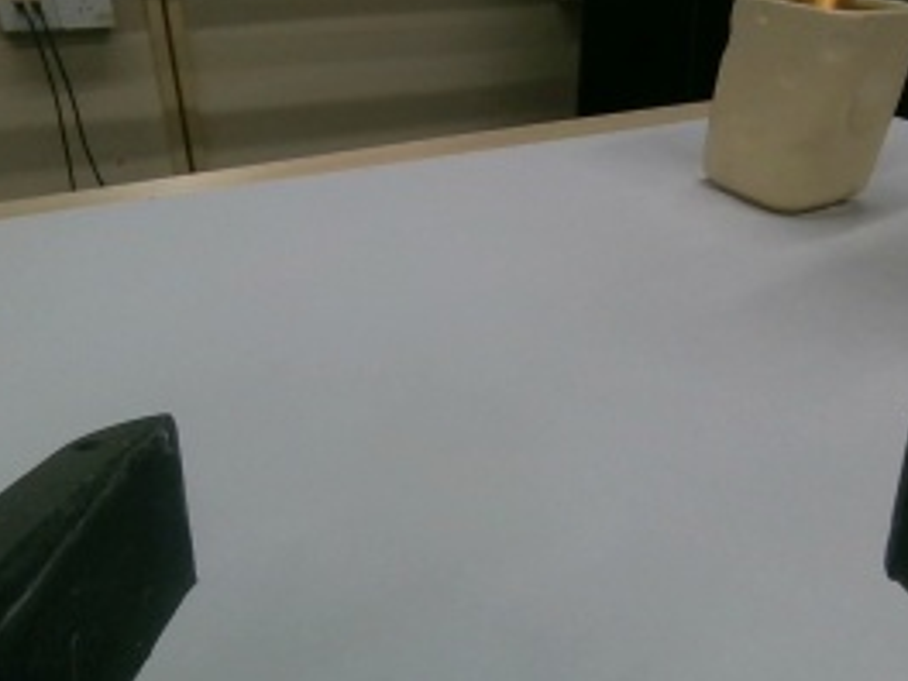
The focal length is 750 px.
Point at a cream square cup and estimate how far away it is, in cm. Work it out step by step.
Position in the image: (816, 63)
Edge pixels: (720, 78), (891, 118)
Size in the image = √((891 − 720)² + (118 − 78)²) = 176 px
Actual size ≈ 9.7 cm
Depth = focal length × actual size ÷ size in the image = 750 × 9.7 ÷ 176 = 41.3 cm
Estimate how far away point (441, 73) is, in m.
1.645
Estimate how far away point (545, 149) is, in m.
0.523
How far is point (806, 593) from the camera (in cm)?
20.5
